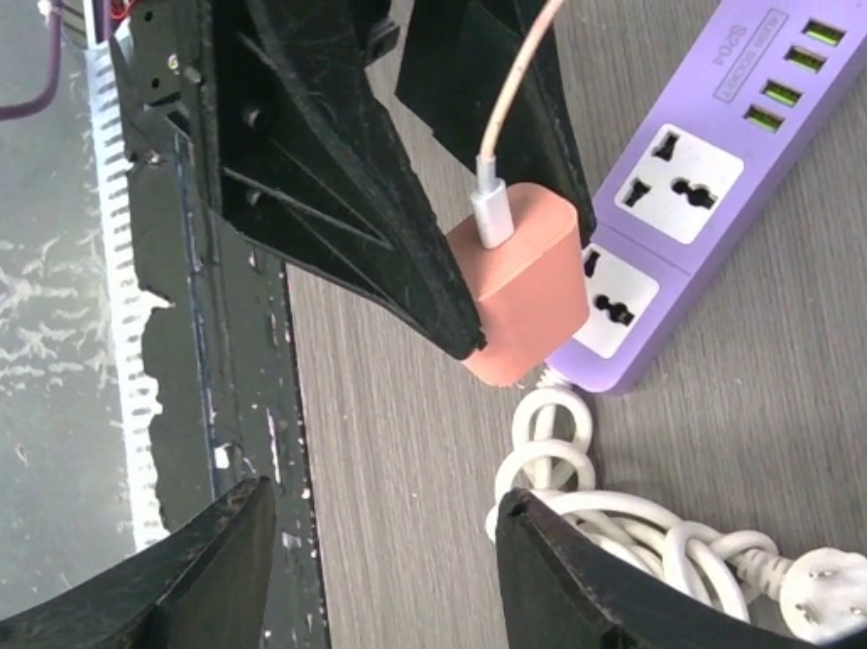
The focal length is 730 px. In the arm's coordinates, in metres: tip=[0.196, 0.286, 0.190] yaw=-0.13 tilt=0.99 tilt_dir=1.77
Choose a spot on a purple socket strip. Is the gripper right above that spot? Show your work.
Purple socket strip: pixel (776, 58)
Going straight down, the gripper lands at: (566, 471)
Error right in the picture ~ 0.080 m
Error up in the picture ~ 0.144 m
Picture right, in the arm's axes = (cos(yaw), sin(yaw)) = (cos(-0.13), sin(-0.13)) = (0.992, -0.130)
Picture up, in the arm's axes = (-sin(yaw), cos(yaw)) = (0.130, 0.992)
Move = error right * picture right + error up * picture up = 0.080 * (0.992, -0.130) + 0.144 * (0.130, 0.992) = (0.098, 0.132) m
Goal = tip + move = (0.196, 0.286) + (0.098, 0.132) = (0.294, 0.418) m
Length of the move = sqrt(0.098**2 + 0.132**2) = 0.164 m
Lined up (within 0.02 m)? 0.164 >= 0.02, so no
